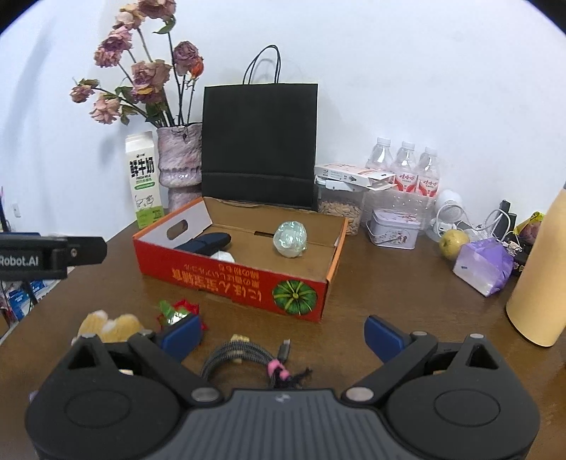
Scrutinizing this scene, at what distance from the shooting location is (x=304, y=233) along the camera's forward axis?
18.47 inches

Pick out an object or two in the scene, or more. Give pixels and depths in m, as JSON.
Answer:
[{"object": "tin", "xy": [394, 223], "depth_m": 0.525}, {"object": "open red cardboard box", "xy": [226, 280], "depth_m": 0.359}, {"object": "shiny iridescent ball", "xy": [291, 239], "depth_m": 0.462}, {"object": "pear", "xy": [453, 242], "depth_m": 0.477}, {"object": "purple pouch", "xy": [485, 264], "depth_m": 0.390}, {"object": "dark blue case", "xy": [209, 242], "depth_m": 0.452}]

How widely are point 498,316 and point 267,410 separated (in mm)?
492

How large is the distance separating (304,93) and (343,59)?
0.604 feet

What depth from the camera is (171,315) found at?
29.0 cm

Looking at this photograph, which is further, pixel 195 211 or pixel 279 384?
pixel 195 211

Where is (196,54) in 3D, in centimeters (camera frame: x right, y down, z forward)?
(-16.6, -38.3, 37.4)

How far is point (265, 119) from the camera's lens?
19.15 inches

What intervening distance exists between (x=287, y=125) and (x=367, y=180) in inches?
7.68

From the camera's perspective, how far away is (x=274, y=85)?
17.74 inches

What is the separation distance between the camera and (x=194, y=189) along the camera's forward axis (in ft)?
1.974

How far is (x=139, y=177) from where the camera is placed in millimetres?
536

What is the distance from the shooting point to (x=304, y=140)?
0.490m

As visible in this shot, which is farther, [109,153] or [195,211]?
[109,153]

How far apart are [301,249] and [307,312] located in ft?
0.513

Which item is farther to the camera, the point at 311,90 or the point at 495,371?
the point at 311,90

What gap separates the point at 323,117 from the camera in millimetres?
567

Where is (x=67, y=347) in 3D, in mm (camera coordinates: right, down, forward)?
(-308, 131, 262)
